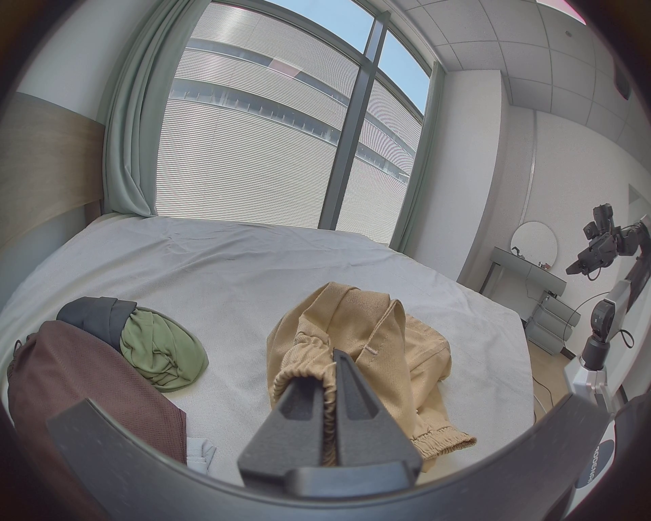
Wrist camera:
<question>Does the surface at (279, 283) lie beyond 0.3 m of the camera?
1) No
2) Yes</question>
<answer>2)</answer>
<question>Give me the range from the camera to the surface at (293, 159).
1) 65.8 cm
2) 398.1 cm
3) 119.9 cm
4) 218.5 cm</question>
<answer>3)</answer>
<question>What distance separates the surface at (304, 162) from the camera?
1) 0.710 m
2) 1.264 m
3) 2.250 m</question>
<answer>2)</answer>
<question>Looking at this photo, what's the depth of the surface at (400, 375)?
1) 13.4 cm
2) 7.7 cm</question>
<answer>2)</answer>
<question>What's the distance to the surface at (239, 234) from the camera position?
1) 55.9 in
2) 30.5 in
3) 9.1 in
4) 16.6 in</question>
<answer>2)</answer>
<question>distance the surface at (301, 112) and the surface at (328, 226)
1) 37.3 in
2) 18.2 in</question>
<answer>1)</answer>
